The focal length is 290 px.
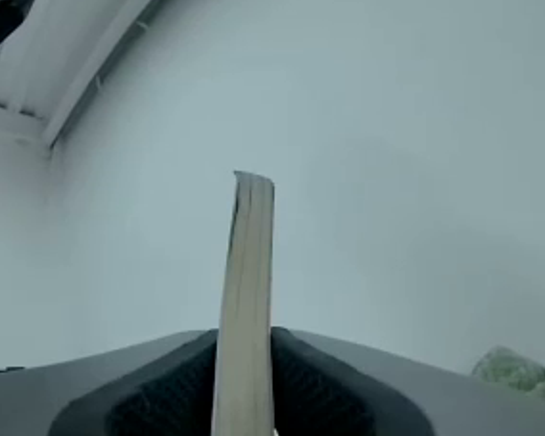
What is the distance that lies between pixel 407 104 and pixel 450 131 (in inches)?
4.51

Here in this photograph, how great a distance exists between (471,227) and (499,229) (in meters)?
0.055

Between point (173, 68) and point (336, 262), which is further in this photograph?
point (173, 68)

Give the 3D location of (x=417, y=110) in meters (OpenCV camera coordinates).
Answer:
(0.327, -0.232, 0.589)

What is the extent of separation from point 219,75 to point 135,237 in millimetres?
758

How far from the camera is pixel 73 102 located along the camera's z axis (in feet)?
5.634

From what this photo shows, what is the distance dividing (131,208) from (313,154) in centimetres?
89.8

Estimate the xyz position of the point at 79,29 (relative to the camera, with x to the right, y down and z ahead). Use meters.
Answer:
(-1.246, -1.208, 1.410)

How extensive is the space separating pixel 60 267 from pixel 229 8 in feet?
6.315

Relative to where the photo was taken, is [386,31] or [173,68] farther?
[173,68]

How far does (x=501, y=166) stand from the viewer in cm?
48.6

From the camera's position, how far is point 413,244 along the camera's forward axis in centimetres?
57.7

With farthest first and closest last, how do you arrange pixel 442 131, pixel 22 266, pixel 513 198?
1. pixel 22 266
2. pixel 442 131
3. pixel 513 198

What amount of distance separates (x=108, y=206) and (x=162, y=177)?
48.2 centimetres

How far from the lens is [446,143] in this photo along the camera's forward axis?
21.72 inches

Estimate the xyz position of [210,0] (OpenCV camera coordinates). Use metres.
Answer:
(-0.276, -1.002, 1.105)

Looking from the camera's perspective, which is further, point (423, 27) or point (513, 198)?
point (423, 27)

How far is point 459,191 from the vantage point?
0.532m

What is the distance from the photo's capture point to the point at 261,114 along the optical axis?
2.773ft

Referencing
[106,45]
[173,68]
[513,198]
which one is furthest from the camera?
[106,45]

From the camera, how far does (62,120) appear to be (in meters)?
1.819

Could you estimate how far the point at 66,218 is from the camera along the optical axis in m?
1.733

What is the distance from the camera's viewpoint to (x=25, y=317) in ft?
4.863
